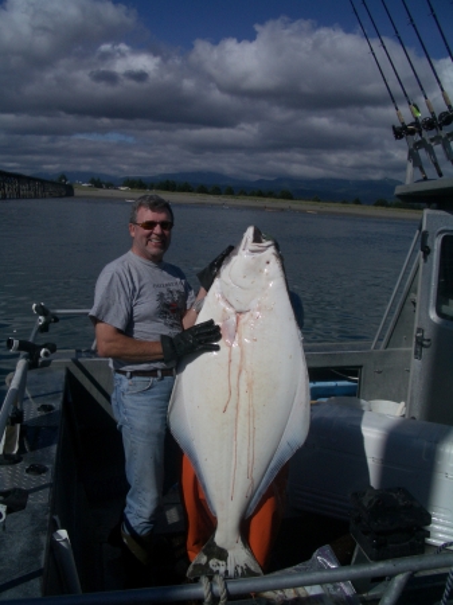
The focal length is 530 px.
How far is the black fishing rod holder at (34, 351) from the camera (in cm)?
313.9
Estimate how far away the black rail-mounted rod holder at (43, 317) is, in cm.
366.4
